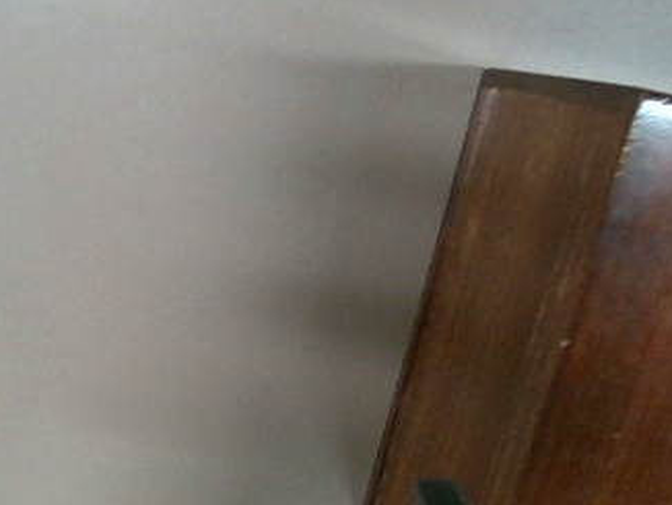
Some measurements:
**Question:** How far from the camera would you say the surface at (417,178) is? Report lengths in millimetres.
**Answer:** 563 millimetres

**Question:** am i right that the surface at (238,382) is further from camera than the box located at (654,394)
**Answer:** Yes

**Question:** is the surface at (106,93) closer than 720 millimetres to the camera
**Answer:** Yes

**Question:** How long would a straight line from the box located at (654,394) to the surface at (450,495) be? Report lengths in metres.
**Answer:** 0.270 metres

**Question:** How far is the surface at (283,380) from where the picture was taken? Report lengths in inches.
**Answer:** 23.2 inches

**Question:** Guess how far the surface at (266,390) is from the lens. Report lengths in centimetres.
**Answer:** 59.0 centimetres

